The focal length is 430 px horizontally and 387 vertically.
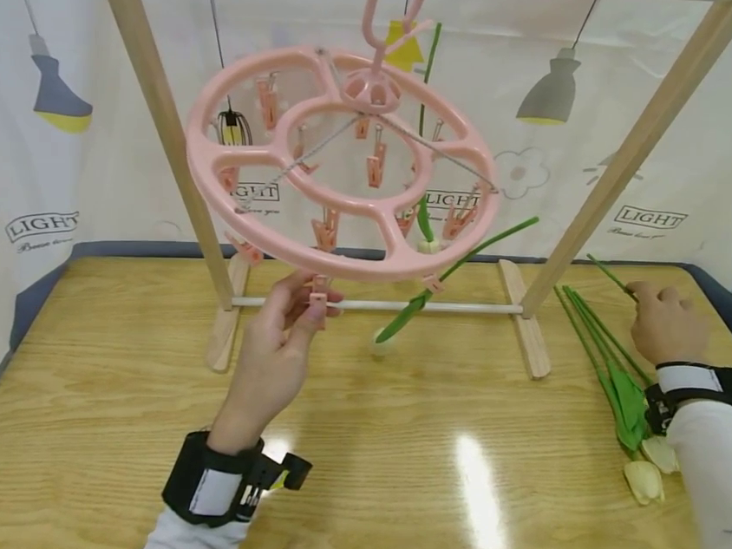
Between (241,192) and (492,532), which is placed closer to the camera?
(492,532)

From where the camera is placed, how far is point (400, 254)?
35.7cm

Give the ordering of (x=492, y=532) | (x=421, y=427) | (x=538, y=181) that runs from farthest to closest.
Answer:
(x=538, y=181) → (x=421, y=427) → (x=492, y=532)

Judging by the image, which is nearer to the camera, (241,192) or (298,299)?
(298,299)

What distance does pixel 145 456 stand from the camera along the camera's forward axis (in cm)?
48.7

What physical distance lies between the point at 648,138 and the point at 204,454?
1.509 ft

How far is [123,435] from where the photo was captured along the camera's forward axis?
1.649ft

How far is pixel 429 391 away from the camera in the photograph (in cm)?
55.3

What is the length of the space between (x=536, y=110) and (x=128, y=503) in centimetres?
67.0

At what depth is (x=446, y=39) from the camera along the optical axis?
46.9cm

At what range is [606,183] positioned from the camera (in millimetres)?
431

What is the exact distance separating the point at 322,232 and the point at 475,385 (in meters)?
0.309

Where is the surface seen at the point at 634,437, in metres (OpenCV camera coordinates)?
(0.308, 0.208, 0.497)

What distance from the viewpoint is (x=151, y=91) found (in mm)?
345

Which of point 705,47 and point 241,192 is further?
point 241,192

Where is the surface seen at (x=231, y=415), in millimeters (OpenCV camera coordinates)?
(-98, 115, 320)

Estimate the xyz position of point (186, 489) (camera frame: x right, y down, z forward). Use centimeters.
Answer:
(-12.4, 16.5, 30.2)

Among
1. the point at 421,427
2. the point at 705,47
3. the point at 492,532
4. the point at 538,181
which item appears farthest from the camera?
the point at 538,181

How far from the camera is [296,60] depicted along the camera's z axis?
429 mm

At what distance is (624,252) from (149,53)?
0.697m

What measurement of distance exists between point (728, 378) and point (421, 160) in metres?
0.377

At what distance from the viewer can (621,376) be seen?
1.853ft

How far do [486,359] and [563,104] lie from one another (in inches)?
14.51
